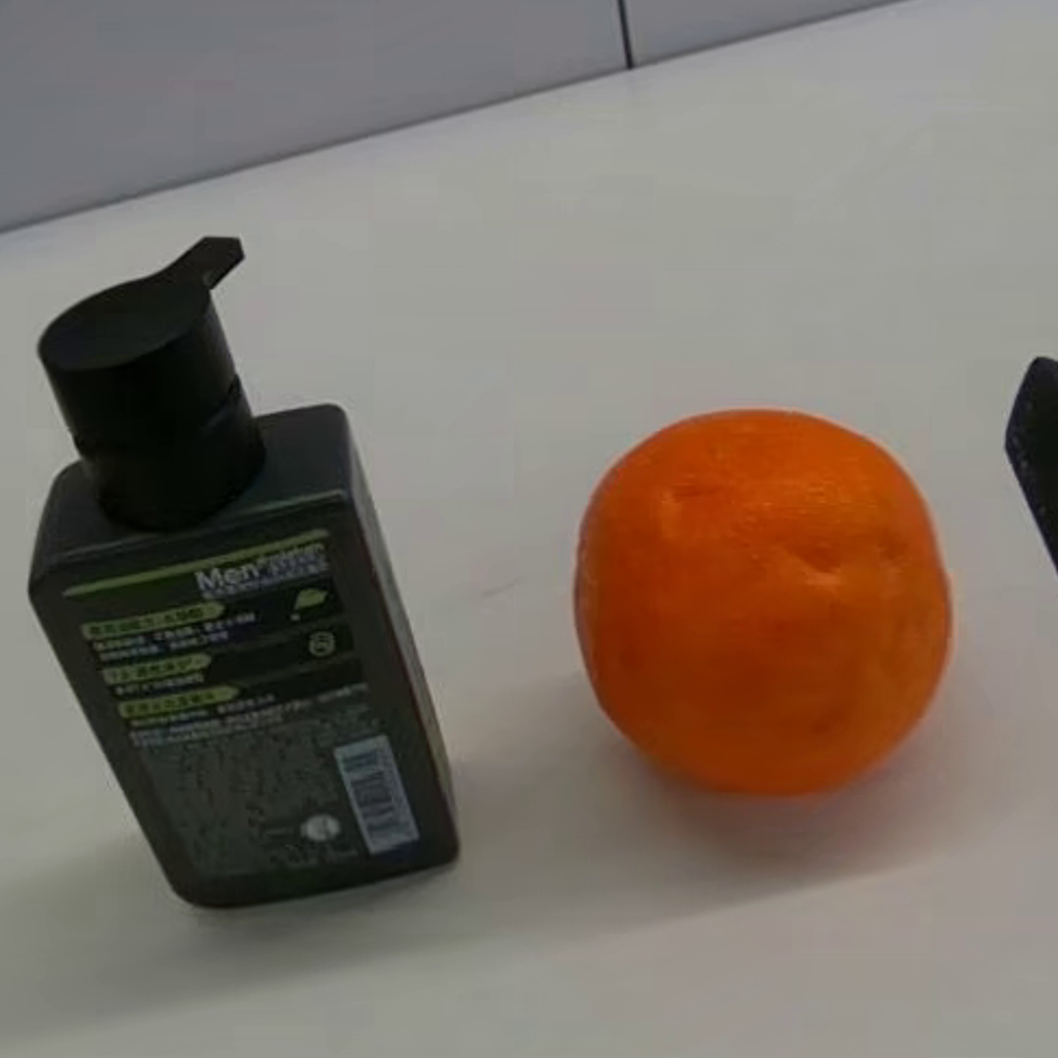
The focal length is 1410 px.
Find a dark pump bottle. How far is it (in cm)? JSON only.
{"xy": [214, 580], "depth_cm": 25.6}
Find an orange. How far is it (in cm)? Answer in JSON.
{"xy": [767, 606], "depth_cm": 26.1}
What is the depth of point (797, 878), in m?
0.283
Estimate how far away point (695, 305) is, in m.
0.469
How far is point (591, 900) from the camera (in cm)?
29.1
